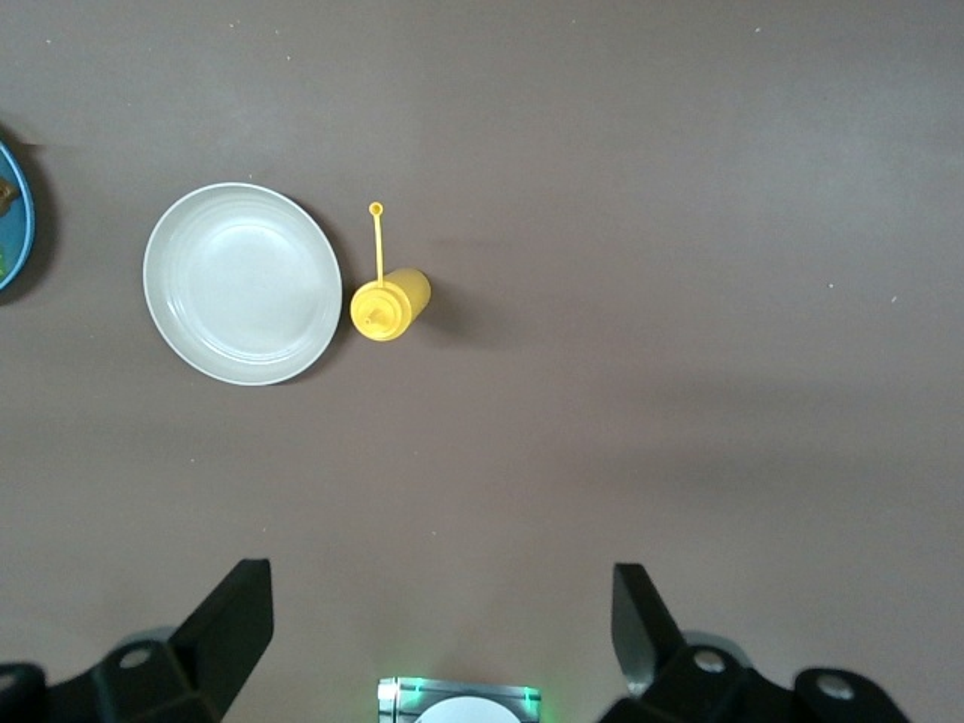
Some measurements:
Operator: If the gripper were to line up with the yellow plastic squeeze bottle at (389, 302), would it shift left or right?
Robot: left
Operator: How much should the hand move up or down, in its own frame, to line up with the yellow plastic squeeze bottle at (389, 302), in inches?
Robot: 2.9 up
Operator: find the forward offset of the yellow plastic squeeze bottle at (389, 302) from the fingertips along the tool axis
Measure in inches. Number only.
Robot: 11.3
